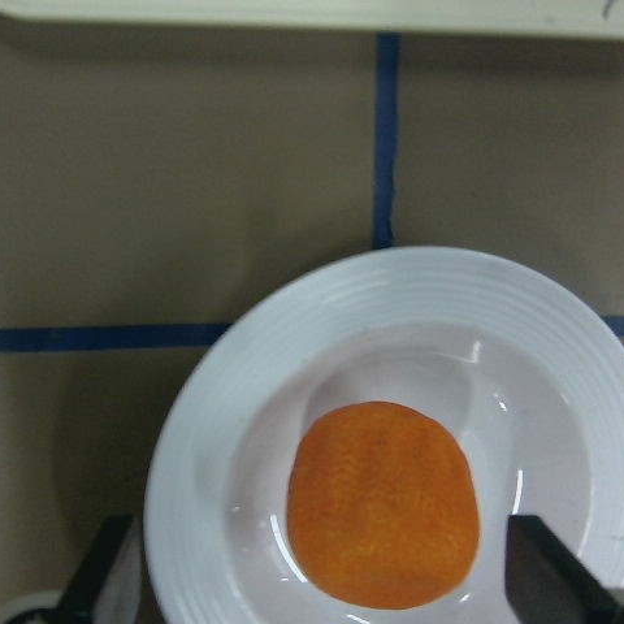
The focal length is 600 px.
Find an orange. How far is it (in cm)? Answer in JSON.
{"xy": [384, 525], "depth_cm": 19.8}
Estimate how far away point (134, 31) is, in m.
0.233
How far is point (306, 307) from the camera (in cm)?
22.9
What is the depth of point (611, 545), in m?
0.270
